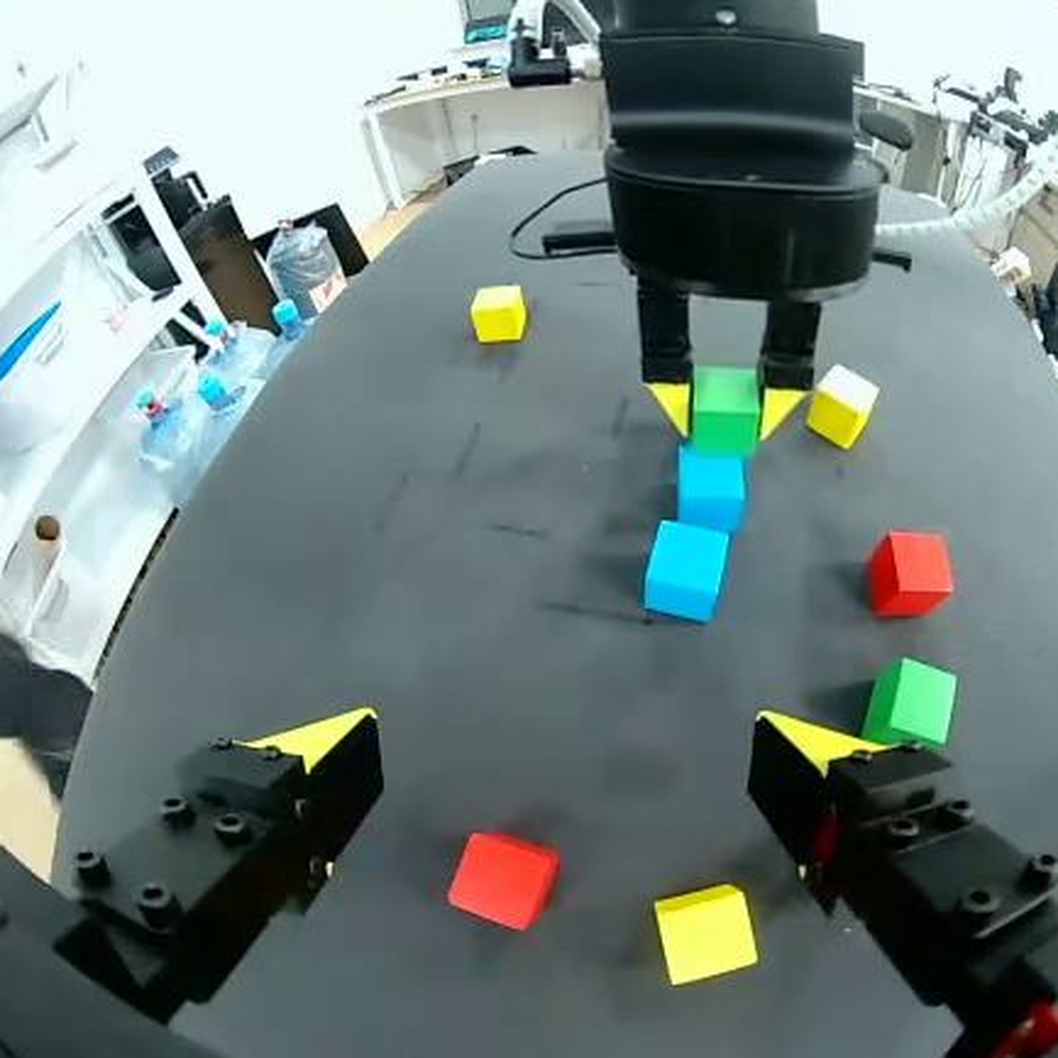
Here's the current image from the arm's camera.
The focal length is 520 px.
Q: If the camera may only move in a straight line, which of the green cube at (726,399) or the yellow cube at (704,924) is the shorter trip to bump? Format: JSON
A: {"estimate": "the yellow cube"}
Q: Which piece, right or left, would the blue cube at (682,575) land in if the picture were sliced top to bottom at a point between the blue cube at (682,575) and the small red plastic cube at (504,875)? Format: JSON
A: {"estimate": "right"}
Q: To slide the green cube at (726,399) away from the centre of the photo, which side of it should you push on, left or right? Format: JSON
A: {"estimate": "left"}
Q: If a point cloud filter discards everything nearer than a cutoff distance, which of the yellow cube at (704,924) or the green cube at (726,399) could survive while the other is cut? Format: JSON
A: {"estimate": "the green cube"}
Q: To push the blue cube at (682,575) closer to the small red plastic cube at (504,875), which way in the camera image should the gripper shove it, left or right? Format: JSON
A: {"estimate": "left"}
